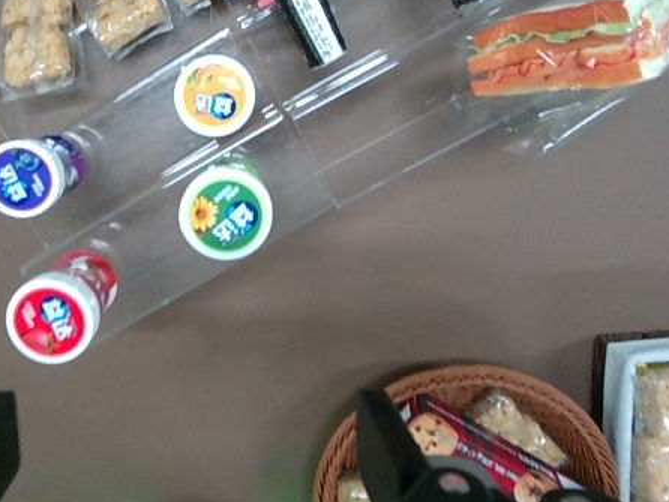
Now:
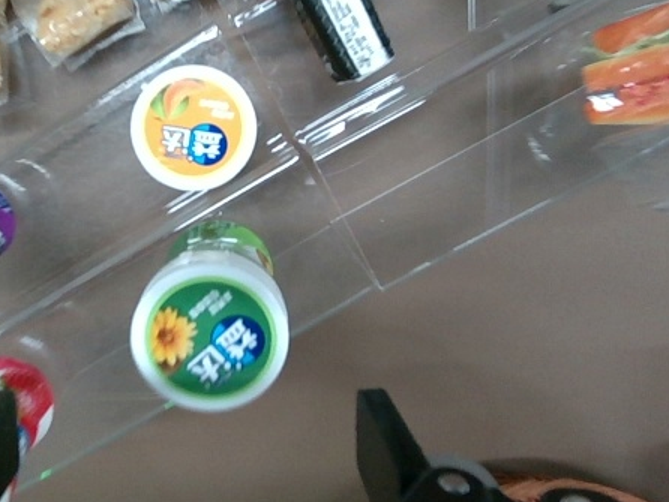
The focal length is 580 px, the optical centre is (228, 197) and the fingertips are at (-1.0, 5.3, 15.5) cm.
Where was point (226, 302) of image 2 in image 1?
[236, 193]
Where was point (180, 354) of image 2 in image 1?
[208, 224]
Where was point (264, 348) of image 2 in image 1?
[257, 221]
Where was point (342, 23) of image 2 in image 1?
[312, 28]
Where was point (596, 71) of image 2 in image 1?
[475, 60]
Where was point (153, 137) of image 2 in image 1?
[189, 101]
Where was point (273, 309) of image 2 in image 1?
[263, 198]
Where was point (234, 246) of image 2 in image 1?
[240, 168]
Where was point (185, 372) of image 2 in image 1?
[211, 235]
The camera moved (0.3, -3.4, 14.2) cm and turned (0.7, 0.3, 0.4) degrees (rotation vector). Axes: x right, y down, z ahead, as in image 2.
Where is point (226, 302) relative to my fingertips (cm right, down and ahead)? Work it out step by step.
In image 1: (236, 193)
Lens distortion: small
Without the rotation = (236, 193) rotated by (-0.7, -0.3, -0.4) degrees = (233, 200)
Disparity in y = 200 - 302 = -102 px
Pixels from centre = 200 - 197 = 3 px
Depth = (focal length × move down - pixels from centre × move ahead) / disparity = (580 × (-3.4) - 3 × 14.2) / (-102) = (-1972 - 42.6) / (-102) = -2014.6 / (-102) = 19.8 cm
Right of the camera = (x - centre x) × depth / focal length = (226 - 228) × 19.8 / 580 = -0.1 cm
Down from the camera = (y - centre y) × depth / focal length = (302 - 197) × 19.8 / 580 = 3.6 cm
From the fingertips = (right, down, depth) - fingertips = (-0.1, 3.6, 19.8) - (-1.0, 5.3, 15.5) = (0.9, -1.7, 4.3) cm
Between the fingers? no
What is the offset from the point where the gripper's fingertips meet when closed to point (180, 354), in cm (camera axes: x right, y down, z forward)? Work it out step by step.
In image 1: (208, 224)
Lens distortion: small
Without the rotation = (208, 224) rotated by (-0.7, -0.3, -0.4) degrees = (205, 231)
Disparity in y = 231 - 354 = -123 px
Pixels from centre = 231 - 197 = 34 px
Depth = (focal length × move down - pixels from centre × move ahead) / disparity = (580 × (-3.4) - 34 × 14.2) / (-123) = (-1972 - 482.8) / (-123) = -2454.8 / (-123) = 20.0 cm
Right of the camera = (x - centre x) × depth / focal length = (180 - 228) × 20.0 / 580 = -1.7 cm
Down from the camera = (y - centre y) × depth / focal length = (354 - 197) × 20.0 / 580 = 5.4 cm
From the fingertips = (right, down, depth) - fingertips = (-1.7, 5.4, 20.0) - (-1.0, 5.3, 15.5) = (-0.7, 0.1, 4.5) cm
Between the fingers? no
